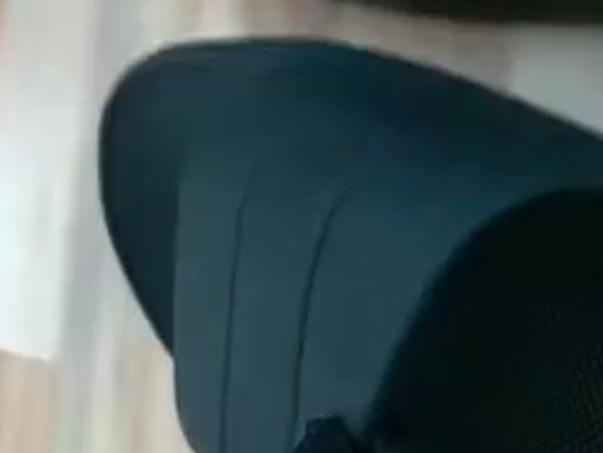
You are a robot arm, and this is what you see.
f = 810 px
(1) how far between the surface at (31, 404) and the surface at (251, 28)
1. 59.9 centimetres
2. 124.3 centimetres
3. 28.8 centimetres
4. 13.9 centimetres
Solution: 4
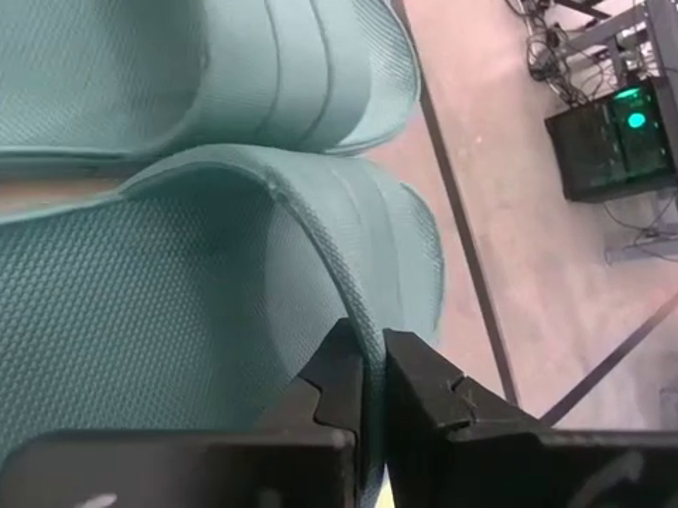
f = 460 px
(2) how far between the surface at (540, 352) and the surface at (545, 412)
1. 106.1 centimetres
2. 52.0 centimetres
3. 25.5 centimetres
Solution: 3
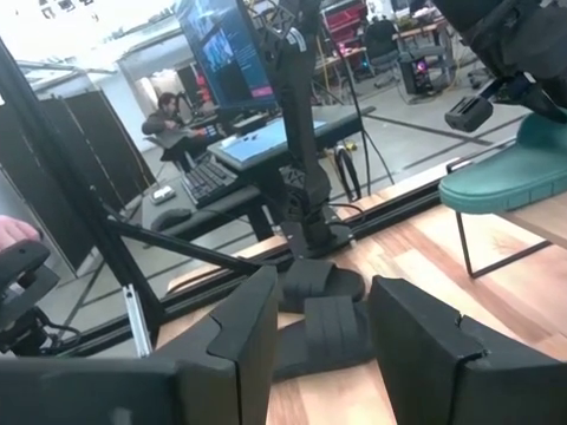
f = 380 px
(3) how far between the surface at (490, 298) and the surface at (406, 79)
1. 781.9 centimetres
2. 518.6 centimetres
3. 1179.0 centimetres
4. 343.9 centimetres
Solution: 2
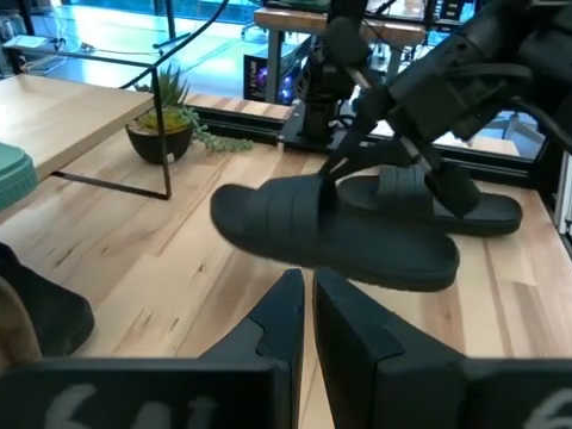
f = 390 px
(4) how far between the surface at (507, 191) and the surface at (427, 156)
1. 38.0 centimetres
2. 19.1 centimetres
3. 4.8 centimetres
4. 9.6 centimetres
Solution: 1
